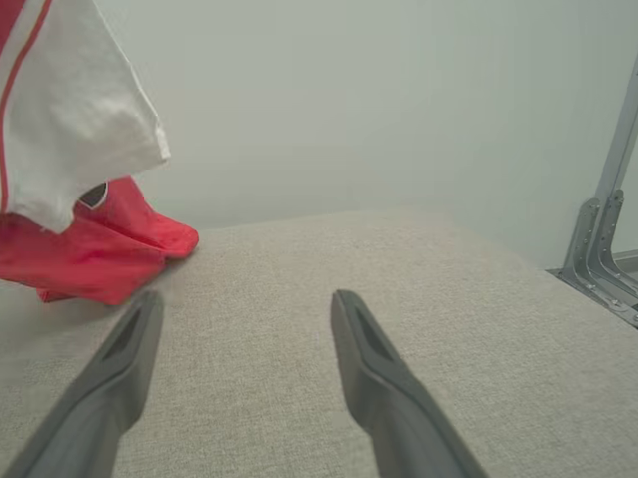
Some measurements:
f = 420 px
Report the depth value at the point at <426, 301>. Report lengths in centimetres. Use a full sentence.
The z-distance from the camera to the point at <426, 301> is 34.4 centimetres.
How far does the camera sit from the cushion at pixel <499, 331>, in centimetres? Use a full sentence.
The range from the camera to the cushion at pixel <499, 331> is 31.7 centimetres.
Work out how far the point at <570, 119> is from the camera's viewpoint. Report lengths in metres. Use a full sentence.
Along the camera's viewing axis, the point at <570, 119> is 0.837 metres out.
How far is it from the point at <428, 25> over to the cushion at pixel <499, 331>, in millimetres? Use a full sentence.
A string stretched from the point at <428, 25> to the cushion at pixel <499, 331> would measure 523 millimetres.
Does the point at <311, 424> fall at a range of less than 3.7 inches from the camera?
no
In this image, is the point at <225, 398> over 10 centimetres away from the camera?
yes
